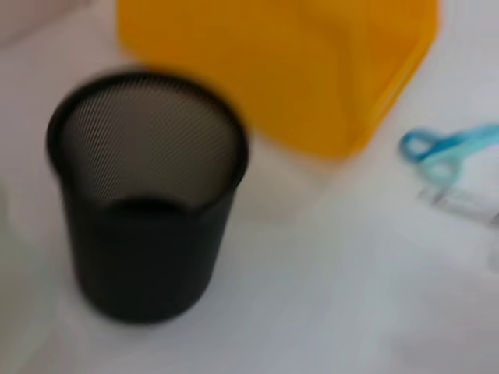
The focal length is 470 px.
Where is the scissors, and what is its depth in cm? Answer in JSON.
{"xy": [440, 161], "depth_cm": 37.1}
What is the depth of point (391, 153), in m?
0.369
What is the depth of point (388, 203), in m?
0.340
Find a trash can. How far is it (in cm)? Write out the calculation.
Pixel: (148, 149)
Edge pixels: (130, 71), (185, 310)
Apparent span = sqrt((185 - 130)^2 + (310 - 71)^2) = 245 px
Physical span: about 12.9 cm
Depth = focal length * physical span / apparent span = 470 * 12.9 / 245 = 24.7 cm
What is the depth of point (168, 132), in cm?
24.0
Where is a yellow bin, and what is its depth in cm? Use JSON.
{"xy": [313, 72], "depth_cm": 28.6}
